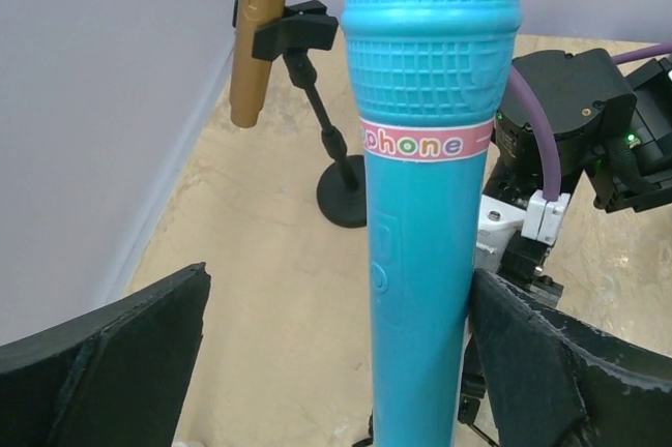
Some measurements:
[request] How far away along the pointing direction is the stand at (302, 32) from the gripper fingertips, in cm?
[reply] 26.7
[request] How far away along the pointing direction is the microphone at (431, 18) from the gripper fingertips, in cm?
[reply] 1.2
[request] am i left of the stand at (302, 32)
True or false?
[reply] False
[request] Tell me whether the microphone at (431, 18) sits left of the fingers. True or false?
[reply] False
